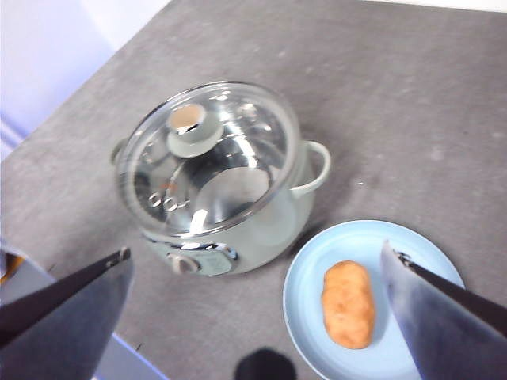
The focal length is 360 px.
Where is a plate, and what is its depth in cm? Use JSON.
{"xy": [356, 241], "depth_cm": 46.3}
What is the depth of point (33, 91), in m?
1.37
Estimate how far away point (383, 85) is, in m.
0.61
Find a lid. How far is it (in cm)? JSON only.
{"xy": [224, 177], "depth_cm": 56.1}
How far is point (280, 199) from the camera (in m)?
0.40
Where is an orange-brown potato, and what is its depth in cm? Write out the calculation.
Position in the image: (347, 298)
Edge pixels: (323, 308), (373, 302)
Apparent span = √((373 − 323)² + (308 − 302)²) = 50 px
Physical span ≈ 5.4 cm
Depth = focal length × physical span ÷ apparent span = 360 × 5.4 ÷ 50 = 38.9 cm
